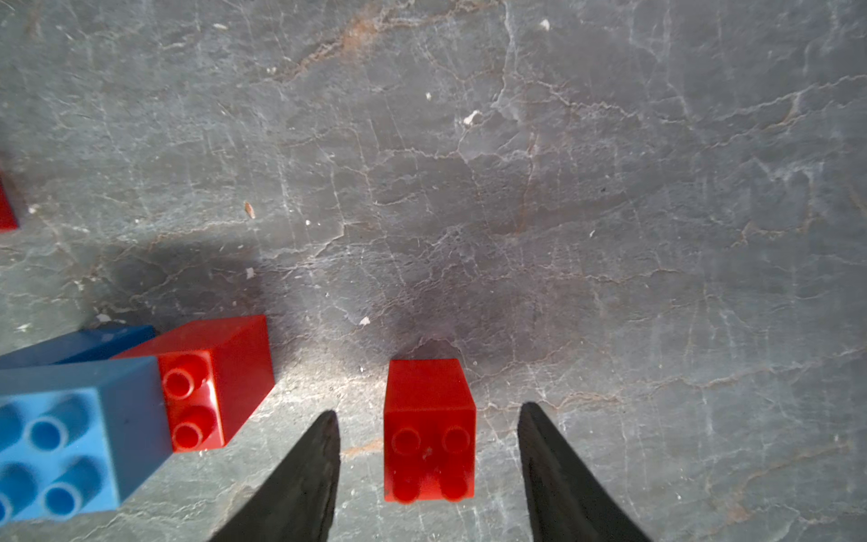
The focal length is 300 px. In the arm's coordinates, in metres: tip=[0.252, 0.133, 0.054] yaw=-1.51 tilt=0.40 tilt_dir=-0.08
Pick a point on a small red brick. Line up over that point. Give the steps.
Small red brick: at (429, 422)
Spot straight below the gripper: (428, 429)
Gap right in the image ~ 0.001 m
Gap up in the image ~ 0.002 m
Image right, in the arm's axes = (cos(yaw), sin(yaw)) = (cos(-1.51), sin(-1.51)) = (0.061, -0.998)
Image up, in the arm's axes = (-sin(yaw), cos(yaw)) = (0.998, 0.061)
Move = gap right * image right + gap up * image up = 0.001 * (0.061, -0.998) + 0.002 * (0.998, 0.061) = (0.002, -0.001) m
New position = tip + move = (0.252, 0.133) + (0.002, -0.001) = (0.254, 0.132) m
Length of the move = sqrt(0.002**2 + (-0.001)**2) = 0.002 m
Already lined up (within 0.02 m)? 0.002 < 0.02, so yes
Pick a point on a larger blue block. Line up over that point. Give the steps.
Larger blue block: at (70, 436)
Spot straight below the gripper: (428, 429)
Gap right in the image ~ -0.088 m
Gap up in the image ~ 0.011 m, ignoring height (the point only appears below the landing spot because of the viewpoint)
Image right, in the arm's axes = (cos(yaw), sin(yaw)) = (cos(-1.51), sin(-1.51)) = (0.061, -0.998)
Image up, in the arm's axes = (-sin(yaw), cos(yaw)) = (0.998, 0.061)
Move = gap right * image right + gap up * image up = -0.088 * (0.061, -0.998) + 0.011 * (0.998, 0.061) = (0.006, 0.088) m
New position = tip + move = (0.252, 0.133) + (0.006, 0.088) = (0.258, 0.221) m
Length of the move = sqrt(0.006**2 + 0.088**2) = 0.088 m
Already lined up (within 0.02 m)? 0.088 >= 0.02, so no
